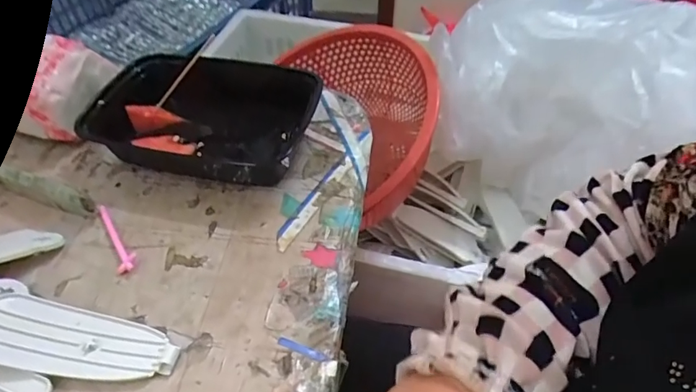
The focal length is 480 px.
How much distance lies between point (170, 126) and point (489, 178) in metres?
0.533

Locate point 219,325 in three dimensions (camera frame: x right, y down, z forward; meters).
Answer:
(-0.098, 0.099, 0.367)

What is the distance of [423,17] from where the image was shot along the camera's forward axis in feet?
6.318

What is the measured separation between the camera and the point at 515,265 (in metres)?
0.296

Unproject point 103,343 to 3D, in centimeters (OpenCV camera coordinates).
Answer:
(-18.0, 10.9, 35.4)

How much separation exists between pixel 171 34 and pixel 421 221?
1.236 meters

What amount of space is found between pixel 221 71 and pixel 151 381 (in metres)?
0.334

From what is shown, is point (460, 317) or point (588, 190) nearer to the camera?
point (460, 317)

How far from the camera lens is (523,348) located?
0.792ft

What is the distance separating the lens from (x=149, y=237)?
42.4cm

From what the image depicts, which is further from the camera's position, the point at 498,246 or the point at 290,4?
the point at 290,4

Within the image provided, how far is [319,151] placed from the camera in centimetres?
49.2

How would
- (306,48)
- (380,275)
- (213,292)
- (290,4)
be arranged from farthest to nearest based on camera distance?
(290,4), (306,48), (380,275), (213,292)

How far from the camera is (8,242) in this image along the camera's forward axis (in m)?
0.408

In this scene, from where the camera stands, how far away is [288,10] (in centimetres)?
159.7

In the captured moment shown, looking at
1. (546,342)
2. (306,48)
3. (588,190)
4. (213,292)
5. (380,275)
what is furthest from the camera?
(306,48)

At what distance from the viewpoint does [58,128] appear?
1.587 ft

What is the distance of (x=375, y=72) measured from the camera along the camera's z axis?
880mm

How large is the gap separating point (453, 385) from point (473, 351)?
0.068 ft

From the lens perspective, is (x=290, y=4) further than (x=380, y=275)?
Yes

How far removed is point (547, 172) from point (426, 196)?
0.193 m

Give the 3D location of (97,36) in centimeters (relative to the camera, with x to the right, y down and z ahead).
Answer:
(-85.3, -54.1, 163.4)

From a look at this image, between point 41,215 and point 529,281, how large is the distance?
16.83 inches
